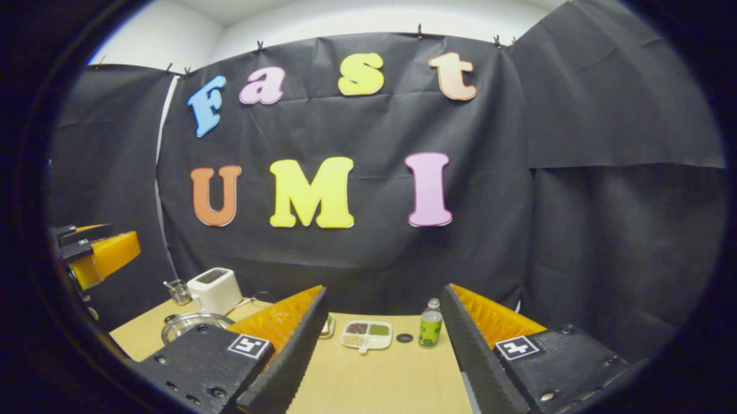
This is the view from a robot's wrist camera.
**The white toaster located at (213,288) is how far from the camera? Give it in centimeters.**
64.2 cm

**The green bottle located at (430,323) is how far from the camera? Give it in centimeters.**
51.4 cm

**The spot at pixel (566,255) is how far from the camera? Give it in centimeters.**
54.1 cm

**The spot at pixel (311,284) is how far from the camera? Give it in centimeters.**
90.5 cm

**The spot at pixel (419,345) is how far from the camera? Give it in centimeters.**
55.9 cm

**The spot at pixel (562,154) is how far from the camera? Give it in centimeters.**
53.9 cm

